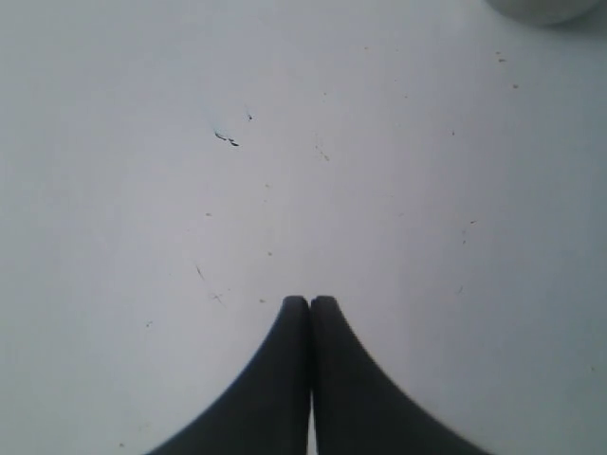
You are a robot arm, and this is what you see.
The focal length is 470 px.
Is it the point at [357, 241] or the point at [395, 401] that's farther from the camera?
the point at [357, 241]
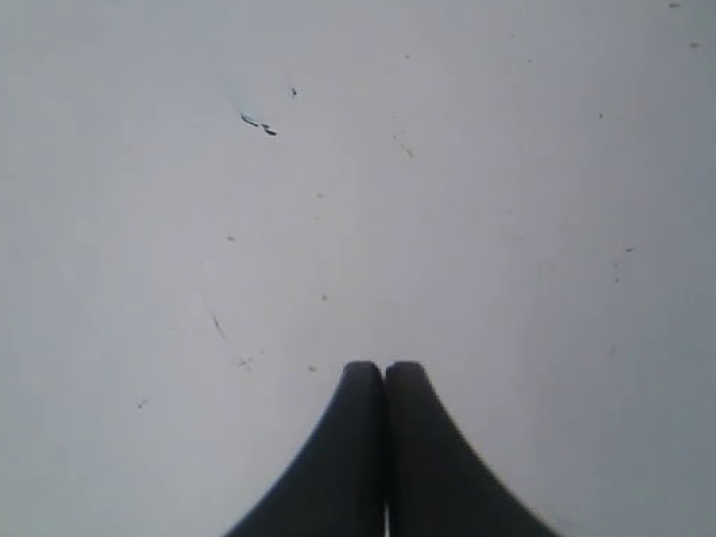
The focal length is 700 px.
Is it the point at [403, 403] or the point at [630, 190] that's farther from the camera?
the point at [630, 190]
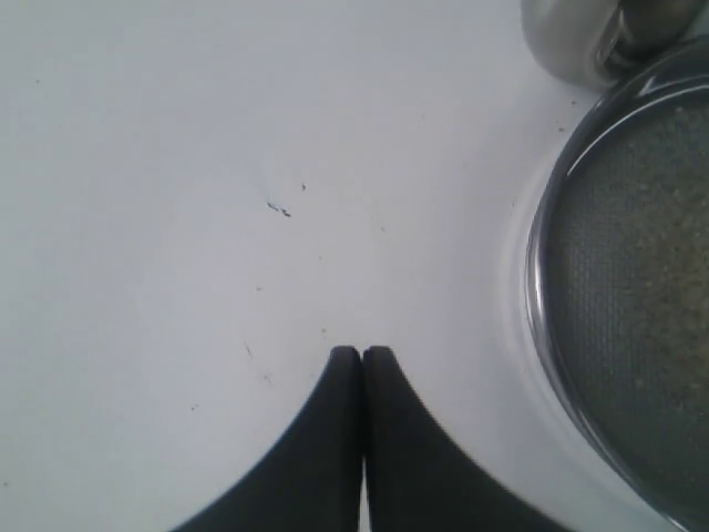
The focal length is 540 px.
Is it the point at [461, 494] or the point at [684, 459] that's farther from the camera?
the point at [684, 459]
